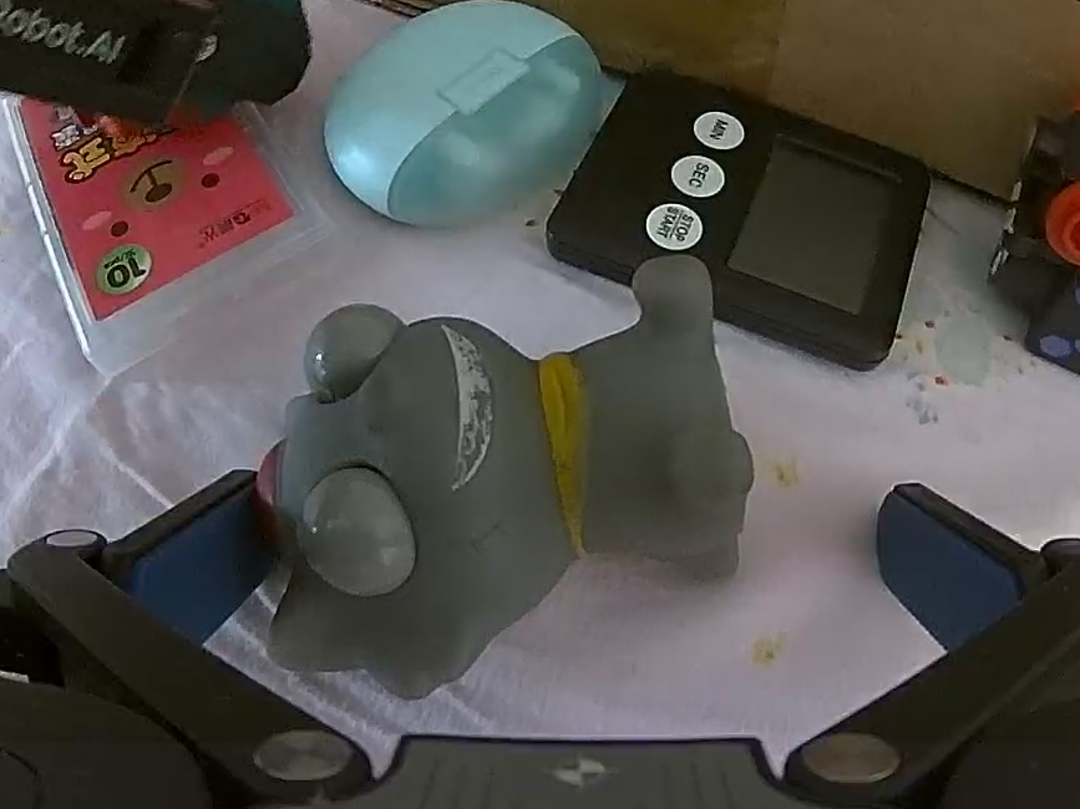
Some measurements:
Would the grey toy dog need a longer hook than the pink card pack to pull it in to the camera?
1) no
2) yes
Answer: 1) no
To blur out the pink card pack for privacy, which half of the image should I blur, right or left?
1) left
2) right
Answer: 1) left
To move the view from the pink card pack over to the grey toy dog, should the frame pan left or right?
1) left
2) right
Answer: 2) right
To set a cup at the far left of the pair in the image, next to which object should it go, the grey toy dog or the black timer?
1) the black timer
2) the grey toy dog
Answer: 2) the grey toy dog
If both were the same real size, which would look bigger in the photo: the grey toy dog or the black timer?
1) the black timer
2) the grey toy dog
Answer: 2) the grey toy dog
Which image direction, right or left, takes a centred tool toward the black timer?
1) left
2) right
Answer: 2) right
